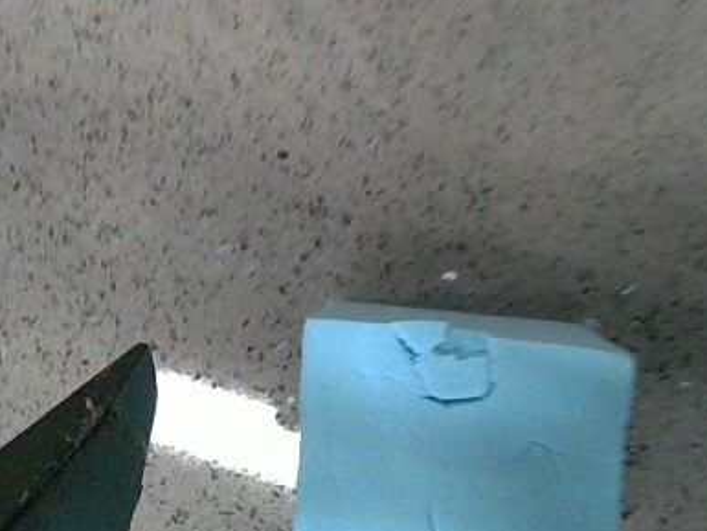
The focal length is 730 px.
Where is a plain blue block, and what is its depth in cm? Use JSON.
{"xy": [463, 462], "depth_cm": 12.2}
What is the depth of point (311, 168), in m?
0.191
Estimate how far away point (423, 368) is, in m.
0.127
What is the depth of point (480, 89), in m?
0.188
